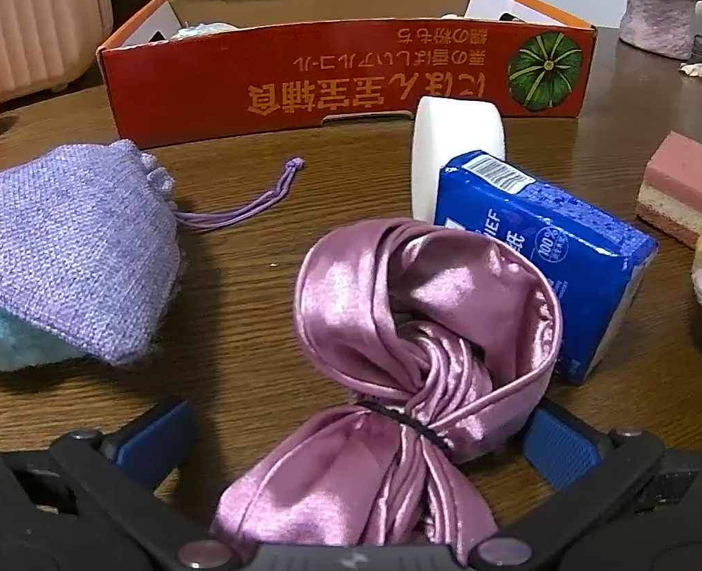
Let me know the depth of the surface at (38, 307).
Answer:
5.0 in
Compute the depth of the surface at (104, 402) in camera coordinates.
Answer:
6.4 in
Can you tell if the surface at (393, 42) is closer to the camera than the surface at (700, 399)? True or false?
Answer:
False
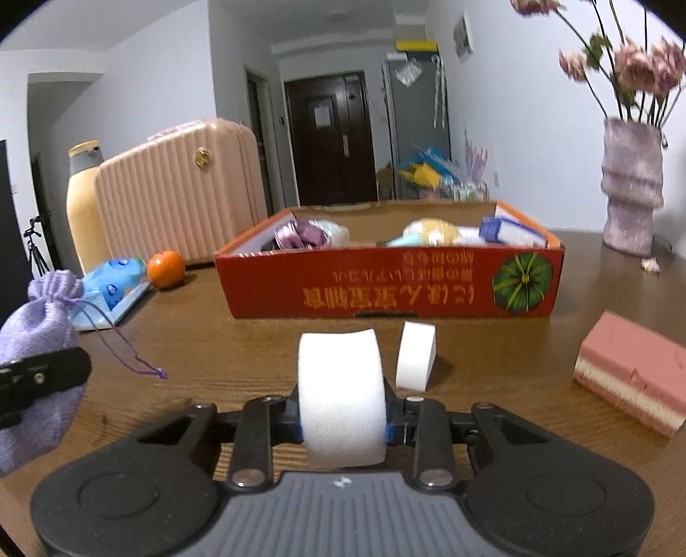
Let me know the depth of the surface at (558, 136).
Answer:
33.9 in
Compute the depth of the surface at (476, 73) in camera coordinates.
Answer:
58.7 in
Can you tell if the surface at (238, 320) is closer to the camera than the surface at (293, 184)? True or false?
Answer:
True
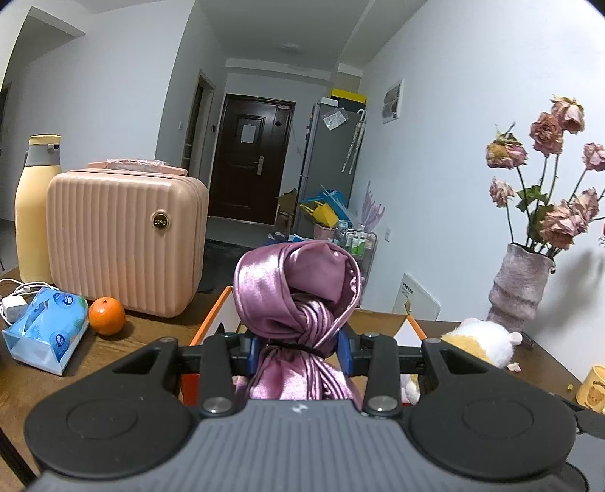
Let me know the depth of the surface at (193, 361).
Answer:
3.8 in
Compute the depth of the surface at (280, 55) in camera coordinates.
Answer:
134.9 in
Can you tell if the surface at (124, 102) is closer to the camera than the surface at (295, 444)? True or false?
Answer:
False
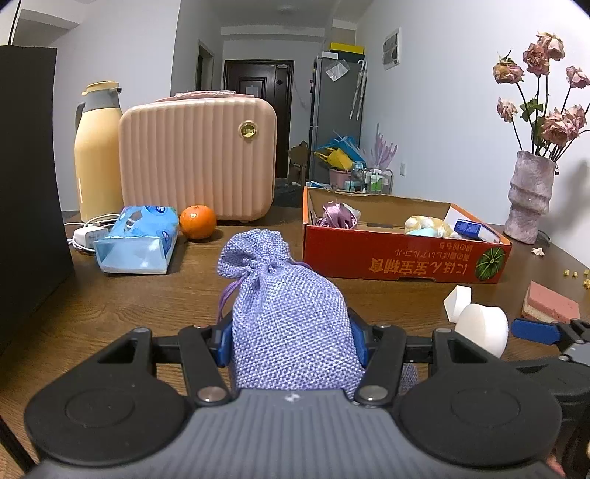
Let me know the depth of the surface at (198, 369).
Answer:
2.8 in
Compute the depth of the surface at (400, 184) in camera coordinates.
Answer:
75.3 in
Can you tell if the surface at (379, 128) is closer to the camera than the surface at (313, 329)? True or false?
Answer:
False
